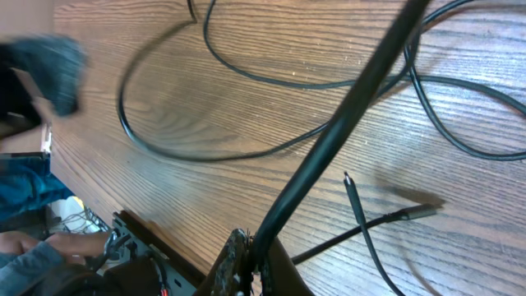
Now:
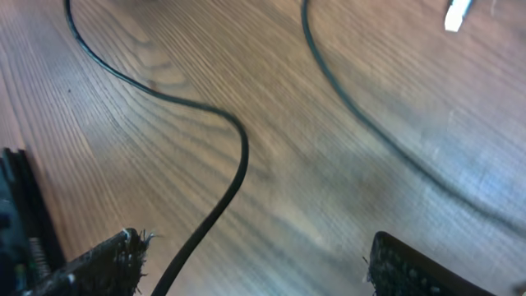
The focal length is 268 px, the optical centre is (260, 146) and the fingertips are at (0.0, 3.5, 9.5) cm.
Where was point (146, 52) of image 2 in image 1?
[152, 114]
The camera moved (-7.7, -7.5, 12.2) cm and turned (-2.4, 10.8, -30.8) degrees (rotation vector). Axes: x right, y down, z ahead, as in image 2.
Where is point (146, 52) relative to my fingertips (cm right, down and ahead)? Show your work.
Match in image 1: (152, 114)
Lens distortion: small
Corrected for the turn = (152, 114) rotated by (2.4, -10.8, 30.8) degrees = (128, 29)
Shift in y = 29 − 52 = -23 px
Pixels from centre = 29 − 146 = -117 px
Depth = (focal length × move down − pixels from centre × move ahead) ÷ shift = (268 × (-7.5) − (-117) × 12.2) ÷ (-23) = (-2010 − (-1427.4)) ÷ (-23) = -582.6 ÷ (-23) = 25.3 cm
Right of the camera ≈ -10.8 cm
Down from the camera ≈ -9.0 cm
From the fingertips = (right, down, depth) − fingertips = (-10.8, -9.0, 25.3) − (0.0, 3.5, 9.5) = (-10.8, -12.5, 15.8) cm
Would the fingertips close on that exact spot? no
